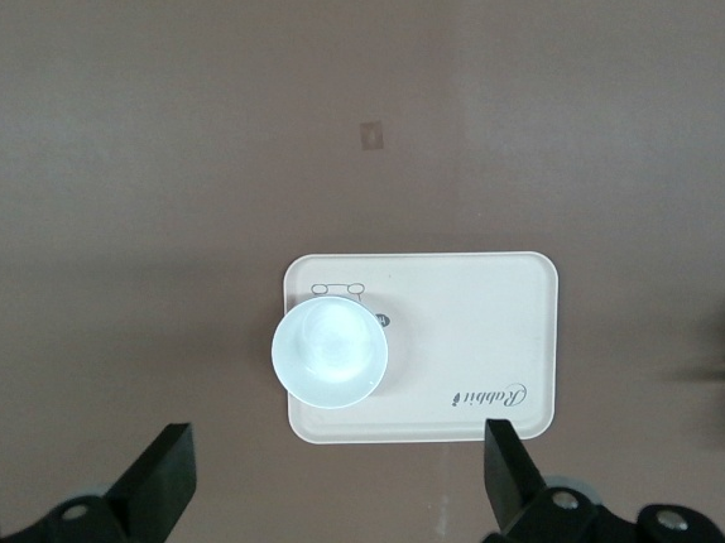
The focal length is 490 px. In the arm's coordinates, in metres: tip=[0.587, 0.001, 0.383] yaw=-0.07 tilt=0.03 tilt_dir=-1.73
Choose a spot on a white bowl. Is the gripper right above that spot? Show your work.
White bowl: at (331, 347)
Going straight down, the gripper lands at: (364, 259)
Offset right in the image ≈ -0.038 m
Offset up in the image ≈ -0.096 m
Image right, in the arm's axes = (cos(yaw), sin(yaw)) = (cos(-0.07), sin(-0.07)) = (0.998, -0.070)
Image up, in the arm's axes = (-sin(yaw), cos(yaw)) = (0.070, 0.998)
Move = offset right * image right + offset up * image up = -0.038 * (0.998, -0.070) + (-0.096) * (0.070, 0.998) = (-0.045, -0.093) m
New position = tip + move = (0.587, 0.001) + (-0.045, -0.093) = (0.542, -0.092) m
Distance to move = sqrt((-0.045)^2 + (-0.093)^2) = 0.103 m
Lined up (within 0.02 m)? 0.103 >= 0.02, so no
